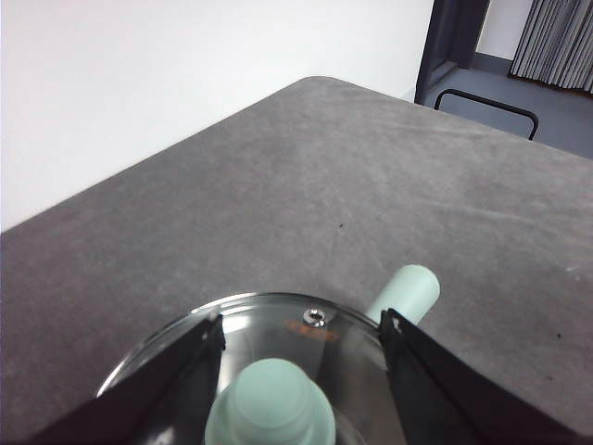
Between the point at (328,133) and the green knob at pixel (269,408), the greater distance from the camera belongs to the point at (328,133).
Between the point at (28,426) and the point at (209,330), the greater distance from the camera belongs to the point at (28,426).
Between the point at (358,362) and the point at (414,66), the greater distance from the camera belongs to the point at (414,66).
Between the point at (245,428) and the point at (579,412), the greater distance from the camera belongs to the point at (579,412).
